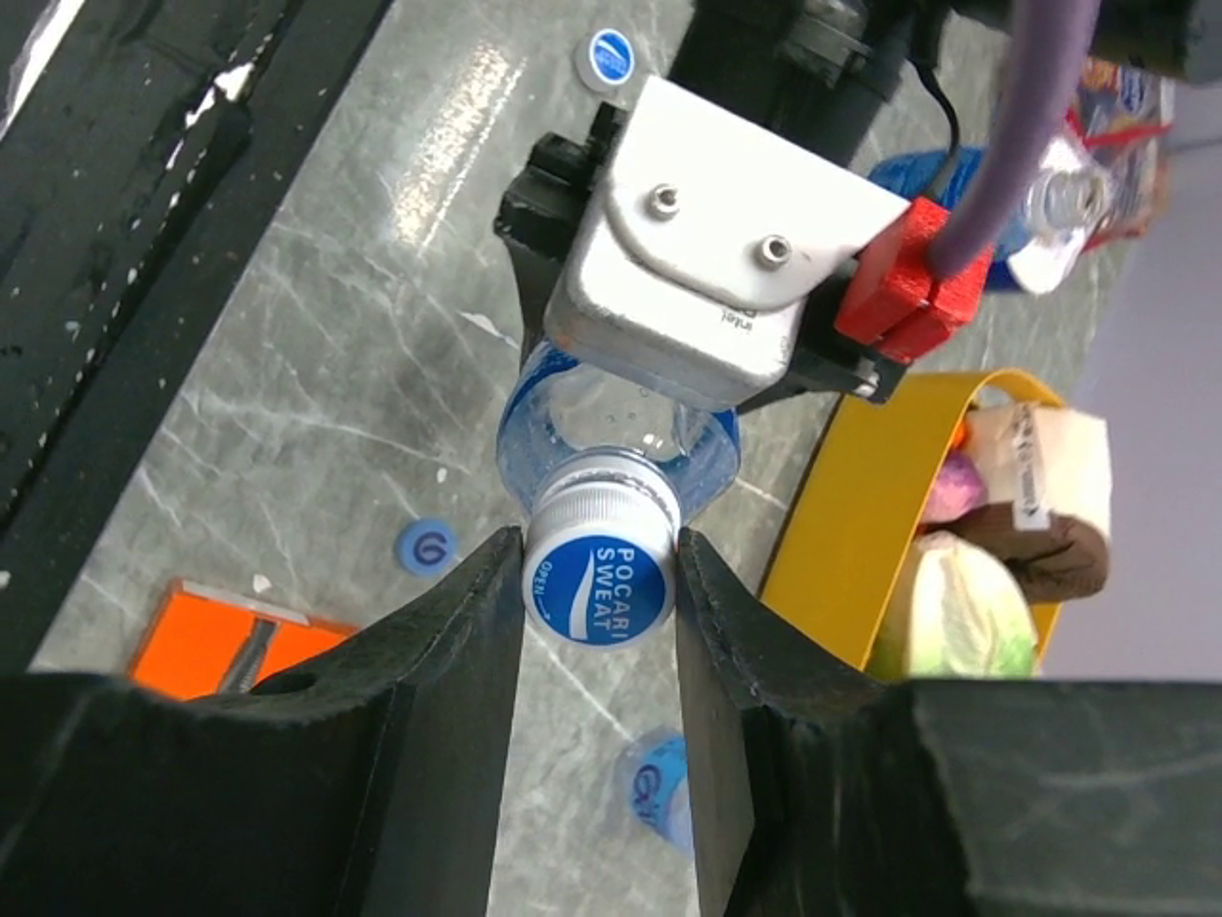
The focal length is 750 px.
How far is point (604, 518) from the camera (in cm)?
13.5
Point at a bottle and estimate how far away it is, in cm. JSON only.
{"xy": [608, 463], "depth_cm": 15.4}
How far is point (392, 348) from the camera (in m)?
0.394
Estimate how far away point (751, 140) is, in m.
0.126
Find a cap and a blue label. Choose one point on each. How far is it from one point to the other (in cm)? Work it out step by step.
Cap: pixel (604, 524), depth ~ 13.4 cm
Blue label: pixel (600, 591), depth ~ 13.7 cm
Gap across the image ~ 1.2 cm
Depth gap = 13.7 - 13.4 = 0.3 cm
Total distance = sqrt(gap across the image**2 + depth gap**2) = sqrt(1.2**2 + 0.3**2) = 1.2 cm
